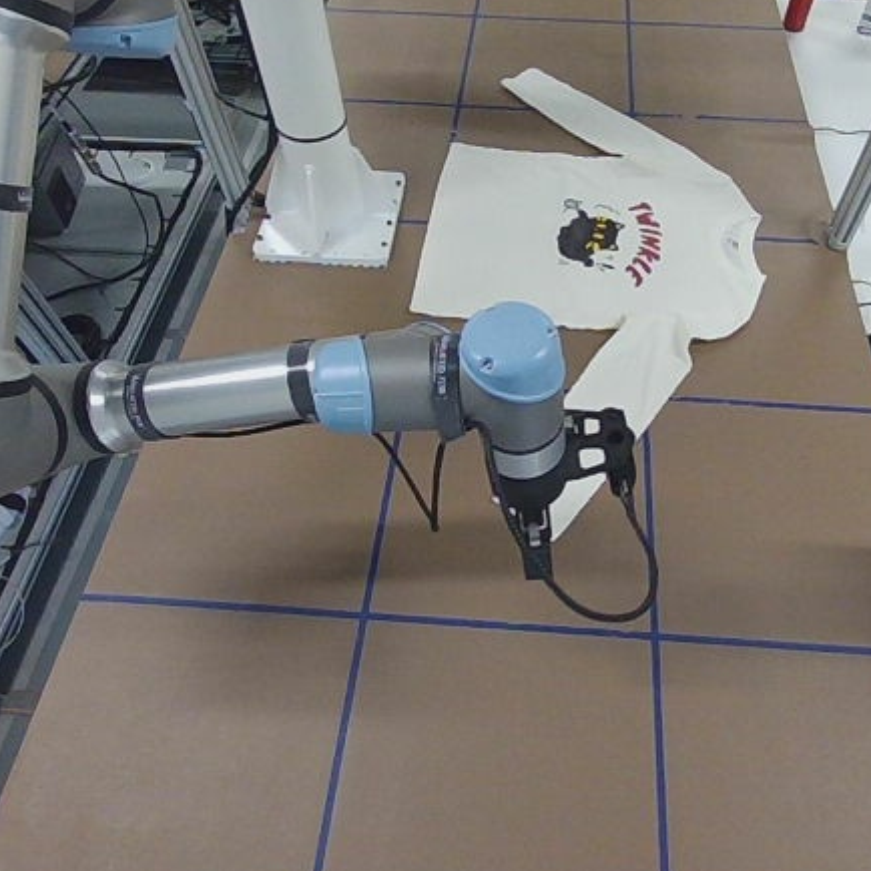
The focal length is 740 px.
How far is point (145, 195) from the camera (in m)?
2.605
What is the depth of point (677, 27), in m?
1.937
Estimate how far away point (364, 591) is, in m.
1.041
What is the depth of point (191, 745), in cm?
93.0
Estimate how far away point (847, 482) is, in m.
1.147
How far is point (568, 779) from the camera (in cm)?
90.8
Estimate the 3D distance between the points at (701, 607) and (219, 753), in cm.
65.6
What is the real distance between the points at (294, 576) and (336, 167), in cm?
72.5
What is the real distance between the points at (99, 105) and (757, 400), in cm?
319.7
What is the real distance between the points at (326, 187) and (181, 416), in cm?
75.4
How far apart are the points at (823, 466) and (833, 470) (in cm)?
1.6
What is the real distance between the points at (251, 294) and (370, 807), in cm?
89.5
